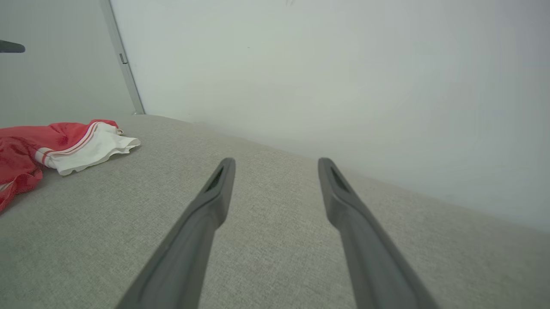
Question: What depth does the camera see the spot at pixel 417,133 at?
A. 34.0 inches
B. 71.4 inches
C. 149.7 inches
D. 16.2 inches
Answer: D

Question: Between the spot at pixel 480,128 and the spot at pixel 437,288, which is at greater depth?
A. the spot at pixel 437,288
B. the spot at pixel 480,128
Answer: B

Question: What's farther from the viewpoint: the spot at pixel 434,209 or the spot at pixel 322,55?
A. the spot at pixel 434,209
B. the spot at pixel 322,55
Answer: B

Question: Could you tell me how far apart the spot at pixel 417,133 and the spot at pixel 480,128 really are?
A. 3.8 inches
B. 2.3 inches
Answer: A

